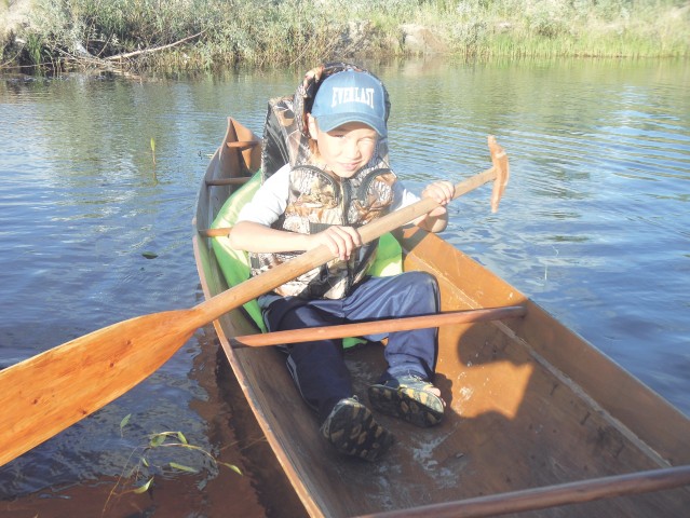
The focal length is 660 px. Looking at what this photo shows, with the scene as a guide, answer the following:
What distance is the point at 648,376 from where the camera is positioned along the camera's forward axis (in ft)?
11.7

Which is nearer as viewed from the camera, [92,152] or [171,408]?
[171,408]

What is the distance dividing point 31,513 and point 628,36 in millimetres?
19969

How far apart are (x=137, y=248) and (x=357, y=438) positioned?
3.49 m

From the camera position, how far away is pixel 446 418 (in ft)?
9.46

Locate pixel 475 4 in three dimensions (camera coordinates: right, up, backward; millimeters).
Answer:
(3994, 7773, -20031)

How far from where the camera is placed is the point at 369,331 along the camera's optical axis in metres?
2.72

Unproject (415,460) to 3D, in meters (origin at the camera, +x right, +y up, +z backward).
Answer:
(0.28, -0.81, -2.63)

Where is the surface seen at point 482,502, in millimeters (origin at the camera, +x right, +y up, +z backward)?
(362, -643, -1730)

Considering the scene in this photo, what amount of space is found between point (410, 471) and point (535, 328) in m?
0.80

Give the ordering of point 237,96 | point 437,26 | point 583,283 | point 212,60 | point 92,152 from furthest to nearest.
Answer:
1. point 437,26
2. point 212,60
3. point 237,96
4. point 92,152
5. point 583,283

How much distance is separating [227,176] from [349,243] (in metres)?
3.34

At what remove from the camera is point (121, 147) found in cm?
858

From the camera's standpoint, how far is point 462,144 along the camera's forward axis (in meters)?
8.76

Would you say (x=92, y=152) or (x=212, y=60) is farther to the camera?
(x=212, y=60)

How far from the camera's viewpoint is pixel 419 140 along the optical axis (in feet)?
29.4

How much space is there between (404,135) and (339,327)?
22.8 ft

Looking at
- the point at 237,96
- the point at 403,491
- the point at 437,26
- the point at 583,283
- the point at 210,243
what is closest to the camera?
the point at 403,491

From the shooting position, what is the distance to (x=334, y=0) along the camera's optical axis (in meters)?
20.6

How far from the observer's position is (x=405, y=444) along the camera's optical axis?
2.72 m

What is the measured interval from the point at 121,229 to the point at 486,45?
15.9 m

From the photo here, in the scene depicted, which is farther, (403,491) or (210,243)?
(210,243)

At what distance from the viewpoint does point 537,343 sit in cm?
278
